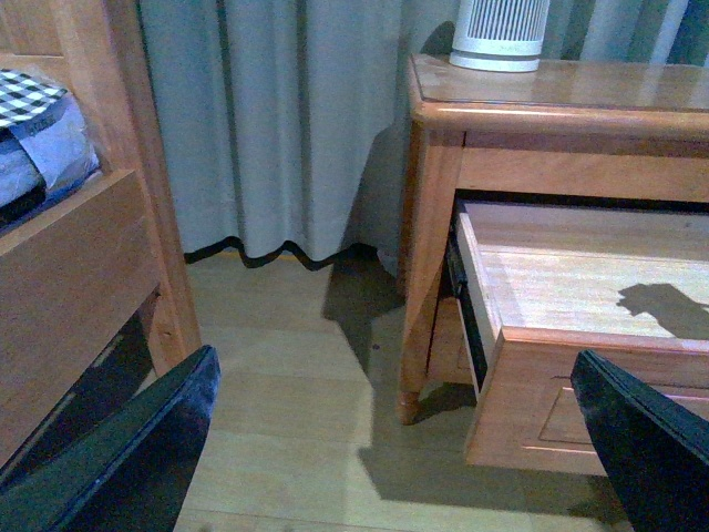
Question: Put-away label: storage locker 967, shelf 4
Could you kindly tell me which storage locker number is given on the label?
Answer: Locker 967

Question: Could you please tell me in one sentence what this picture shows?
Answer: A wooden cabinet with an open, empty drawer stands in front of a blue-grey curtain, with part of a wooden bed-like frame holding blue bedding on the left and dark gripper fingers at the lower edges.

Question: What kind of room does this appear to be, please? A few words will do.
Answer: A bedroom

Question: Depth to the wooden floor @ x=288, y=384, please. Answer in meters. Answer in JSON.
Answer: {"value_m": 0.752}

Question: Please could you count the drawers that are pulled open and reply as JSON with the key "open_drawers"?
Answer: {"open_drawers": 1}

